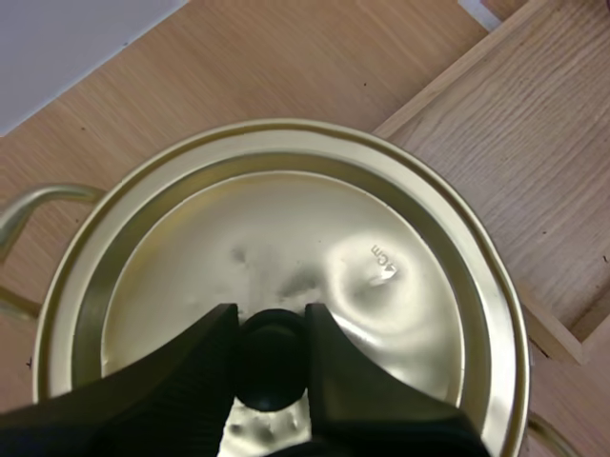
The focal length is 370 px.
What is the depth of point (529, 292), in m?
0.189
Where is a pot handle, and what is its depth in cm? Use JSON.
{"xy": [29, 204], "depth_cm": 12.2}
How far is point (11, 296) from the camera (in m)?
0.127
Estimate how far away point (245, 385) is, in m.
0.116
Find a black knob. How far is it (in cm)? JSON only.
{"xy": [272, 366], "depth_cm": 11.6}
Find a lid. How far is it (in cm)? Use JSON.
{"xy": [287, 229], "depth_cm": 14.1}
